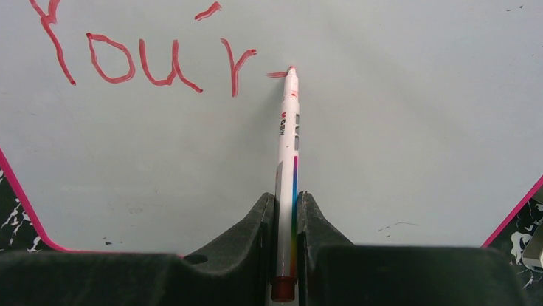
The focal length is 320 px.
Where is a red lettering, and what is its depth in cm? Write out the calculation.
Location: (92, 37)
Edges: (103, 35), (119, 82)
Span in the image = sqrt((119 - 103)^2 + (82 - 35)^2) = 50 px
Actual span: about 2.6 cm
Distance = focal length * actual span / span in the image = 320 * 2.6 / 50 = 16.6 cm
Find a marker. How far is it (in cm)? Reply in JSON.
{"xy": [285, 192], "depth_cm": 13.6}
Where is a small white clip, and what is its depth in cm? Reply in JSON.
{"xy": [542, 259], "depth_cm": 37.5}
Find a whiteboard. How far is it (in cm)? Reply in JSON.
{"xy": [457, 81], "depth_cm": 19.8}
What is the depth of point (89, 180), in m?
0.234
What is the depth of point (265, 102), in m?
0.200
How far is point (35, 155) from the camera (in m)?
0.217
